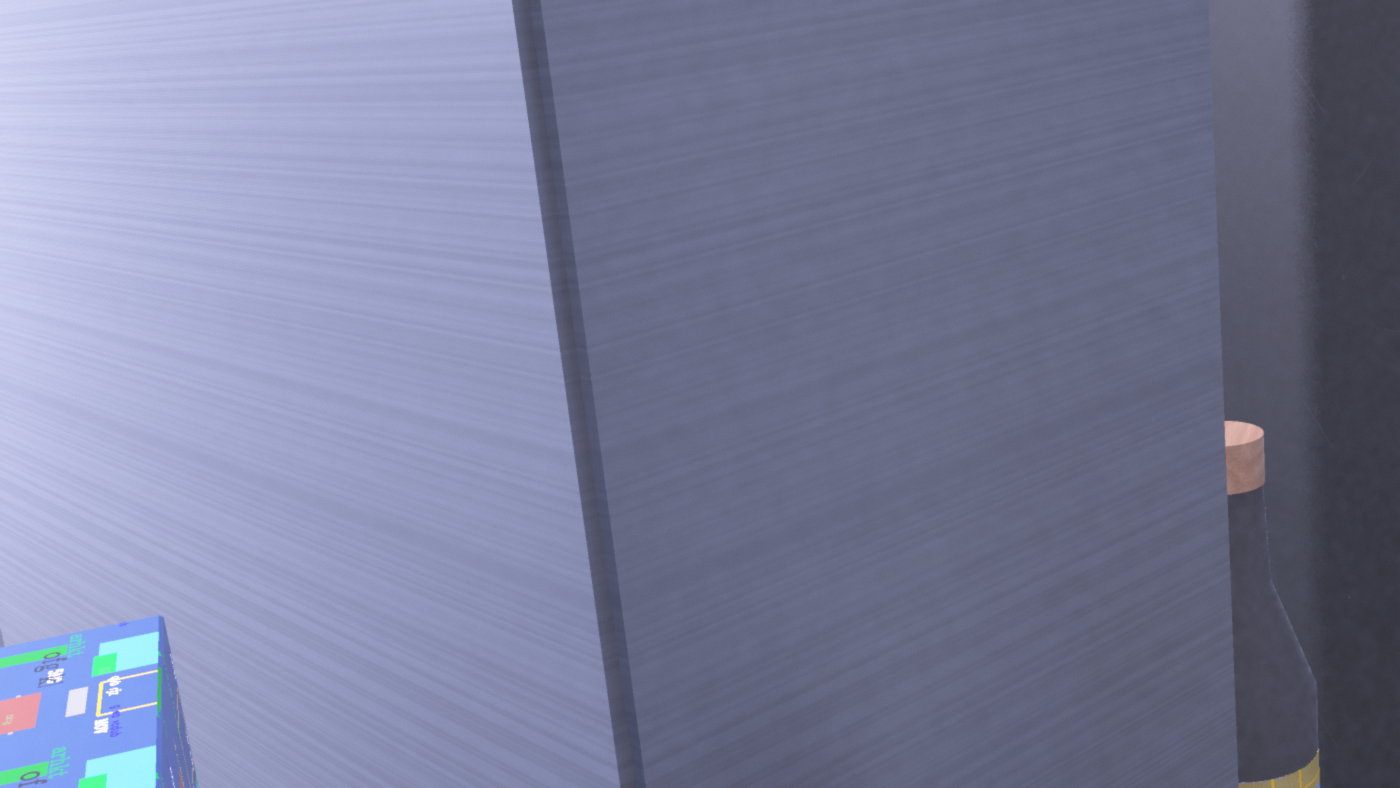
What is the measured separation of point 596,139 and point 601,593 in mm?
82

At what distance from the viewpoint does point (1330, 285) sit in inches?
35.22

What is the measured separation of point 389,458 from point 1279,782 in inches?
14.47

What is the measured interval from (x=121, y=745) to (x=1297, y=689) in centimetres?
43.0

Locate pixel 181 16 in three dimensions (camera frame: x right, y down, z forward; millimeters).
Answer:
(-117, -85, 391)

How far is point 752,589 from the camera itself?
33.6 centimetres

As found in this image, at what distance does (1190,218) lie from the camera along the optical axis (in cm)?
41.1

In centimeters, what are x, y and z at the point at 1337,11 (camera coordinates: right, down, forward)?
(31.6, -18.9, 85.4)

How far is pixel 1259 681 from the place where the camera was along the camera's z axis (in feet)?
1.92

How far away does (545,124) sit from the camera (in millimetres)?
296

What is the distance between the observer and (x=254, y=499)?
1.404 feet

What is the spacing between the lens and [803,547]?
0.34m

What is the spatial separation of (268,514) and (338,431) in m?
0.05

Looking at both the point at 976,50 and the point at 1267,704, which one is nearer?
the point at 976,50

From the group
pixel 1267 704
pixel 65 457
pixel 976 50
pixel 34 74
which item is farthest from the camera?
pixel 1267 704

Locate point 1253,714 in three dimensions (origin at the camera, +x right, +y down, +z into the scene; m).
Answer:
(0.187, 0.109, 0.584)

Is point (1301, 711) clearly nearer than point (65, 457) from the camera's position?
No

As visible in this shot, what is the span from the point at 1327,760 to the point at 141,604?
70.5cm

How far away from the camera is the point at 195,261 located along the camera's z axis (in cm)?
41.9

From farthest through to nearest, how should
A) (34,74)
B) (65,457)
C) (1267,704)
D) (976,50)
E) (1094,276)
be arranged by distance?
1. (1267,704)
2. (65,457)
3. (34,74)
4. (1094,276)
5. (976,50)

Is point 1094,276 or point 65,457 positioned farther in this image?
point 65,457

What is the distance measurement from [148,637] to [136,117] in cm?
15.2

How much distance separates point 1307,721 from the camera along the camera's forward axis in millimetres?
594
